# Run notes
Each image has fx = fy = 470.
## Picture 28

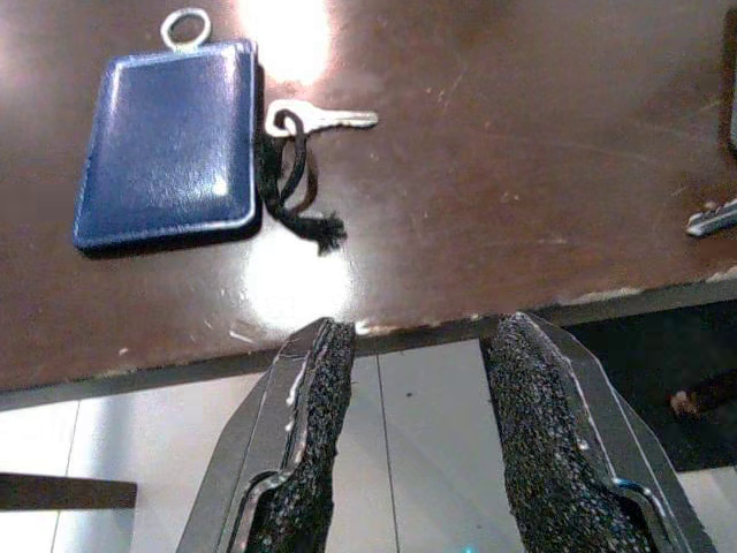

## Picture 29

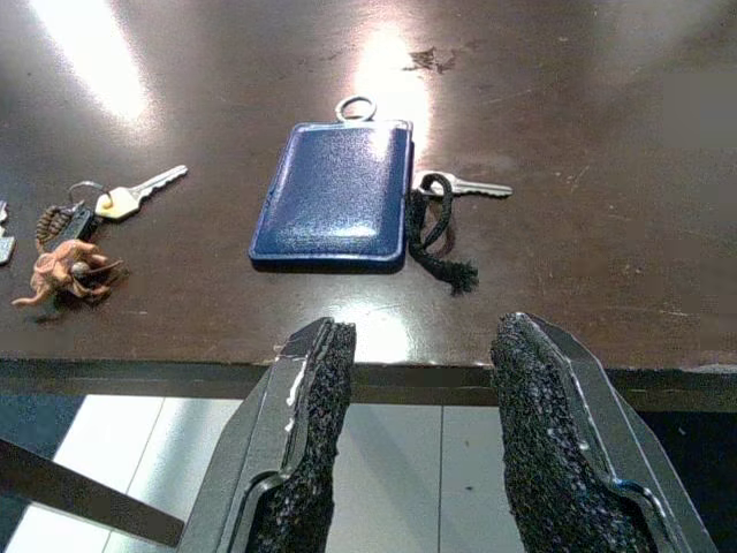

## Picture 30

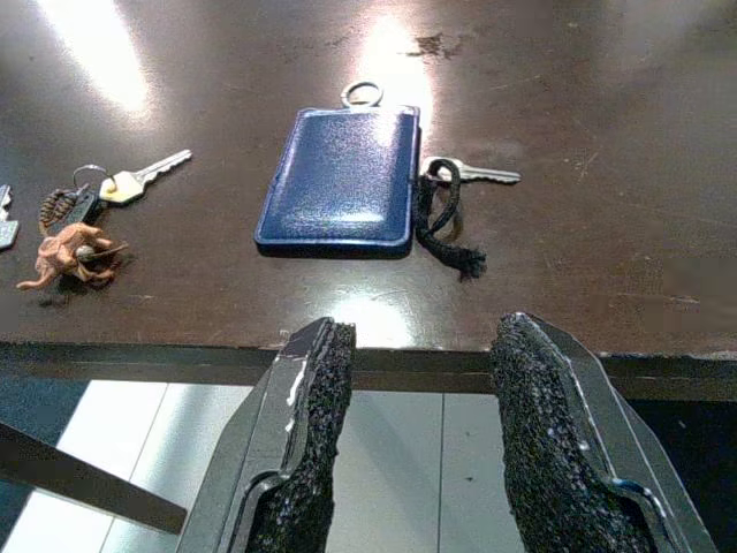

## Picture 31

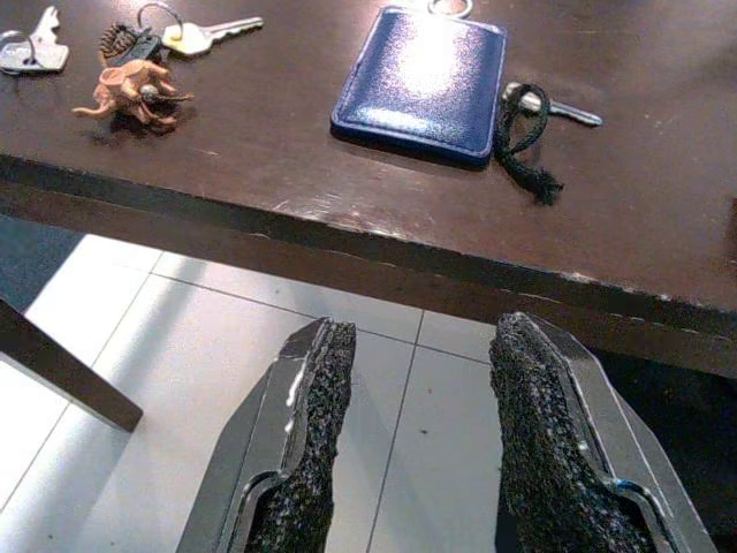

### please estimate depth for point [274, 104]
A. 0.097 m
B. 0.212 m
B. 0.212 m

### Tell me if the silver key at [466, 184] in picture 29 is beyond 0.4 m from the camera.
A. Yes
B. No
B. No

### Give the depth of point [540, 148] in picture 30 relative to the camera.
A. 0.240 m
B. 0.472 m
A. 0.240 m

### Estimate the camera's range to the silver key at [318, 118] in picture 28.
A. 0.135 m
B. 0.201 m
B. 0.201 m

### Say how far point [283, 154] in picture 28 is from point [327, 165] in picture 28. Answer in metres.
0.020 m.

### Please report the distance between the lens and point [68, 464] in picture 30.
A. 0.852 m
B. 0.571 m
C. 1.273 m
B. 0.571 m

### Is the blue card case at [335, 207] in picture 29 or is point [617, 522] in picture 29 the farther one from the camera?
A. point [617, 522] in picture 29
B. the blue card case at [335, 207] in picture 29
B. the blue card case at [335, 207] in picture 29

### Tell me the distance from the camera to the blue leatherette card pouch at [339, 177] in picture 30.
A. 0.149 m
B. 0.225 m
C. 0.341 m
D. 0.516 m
B. 0.225 m

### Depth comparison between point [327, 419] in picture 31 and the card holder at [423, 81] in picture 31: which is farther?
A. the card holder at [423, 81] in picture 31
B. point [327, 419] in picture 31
A. the card holder at [423, 81] in picture 31

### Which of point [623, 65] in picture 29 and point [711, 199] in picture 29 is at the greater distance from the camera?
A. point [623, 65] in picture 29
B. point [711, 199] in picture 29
A. point [623, 65] in picture 29

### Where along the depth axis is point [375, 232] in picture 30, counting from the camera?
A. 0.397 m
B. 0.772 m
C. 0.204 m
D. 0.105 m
C. 0.204 m

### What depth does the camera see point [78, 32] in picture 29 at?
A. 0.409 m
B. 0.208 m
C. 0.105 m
A. 0.409 m

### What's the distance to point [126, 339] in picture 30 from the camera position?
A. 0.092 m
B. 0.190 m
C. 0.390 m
B. 0.190 m

